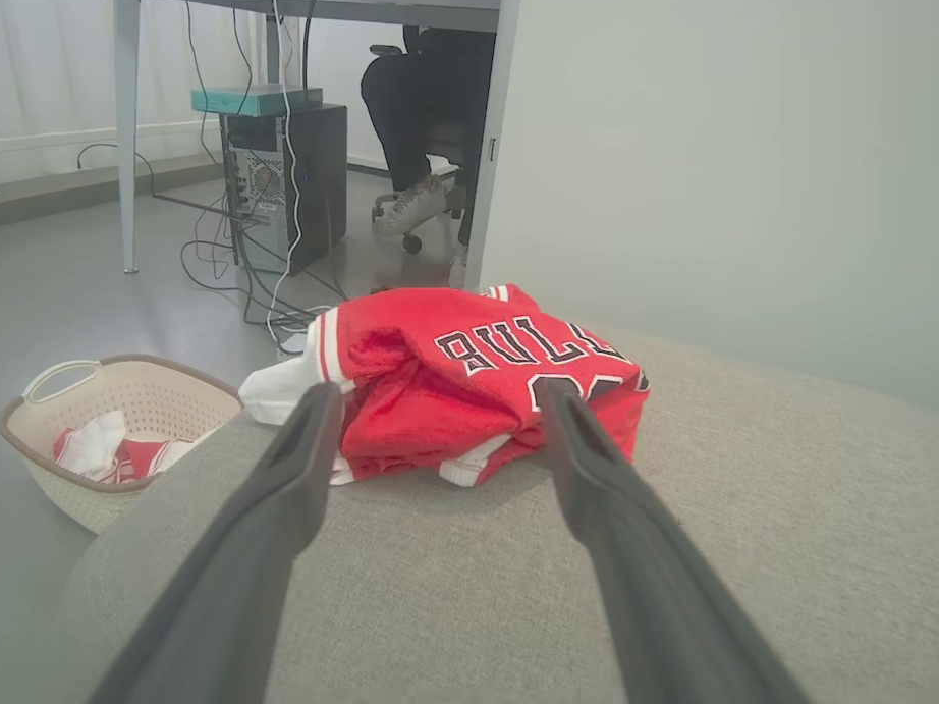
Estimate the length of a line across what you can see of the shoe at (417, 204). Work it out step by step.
Real size: about 29.9 cm
Edges: (375, 229), (444, 189)
Size in the image = sqrt((444 - 375)^2 + (229 - 189)^2) = 80 px
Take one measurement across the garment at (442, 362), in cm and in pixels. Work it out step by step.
Real size: about 12.8 cm
Edges: (440, 290), (447, 479)
Size in the image = sqrt((447 - 440)^2 + (479 - 290)^2) = 189 px
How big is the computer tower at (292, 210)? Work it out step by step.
Real size: about 48.0 cm
Edges: (283, 114), (298, 271)
Size in the image = sqrt((298 - 283)^2 + (271 - 114)^2) = 158 px
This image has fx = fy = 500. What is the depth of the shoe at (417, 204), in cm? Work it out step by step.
Distance from the camera = focal length * real size / size in the image = 500 * 29.9 / 80 = 186.9 cm
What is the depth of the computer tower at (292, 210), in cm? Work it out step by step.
Distance from the camera = focal length * real size / size in the image = 500 * 48.0 / 158 = 151.9 cm
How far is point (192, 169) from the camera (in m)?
2.532
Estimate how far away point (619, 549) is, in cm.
6.8
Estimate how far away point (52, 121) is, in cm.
203.2
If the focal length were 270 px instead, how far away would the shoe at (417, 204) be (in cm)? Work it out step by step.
Distance from the camera = focal length * real size / size in the image = 270 * 29.9 / 80 = 100.9 cm
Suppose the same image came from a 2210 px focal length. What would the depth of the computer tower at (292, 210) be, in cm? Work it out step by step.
Distance from the camera = focal length * real size / size in the image = 2210 * 48.0 / 158 = 671.4 cm
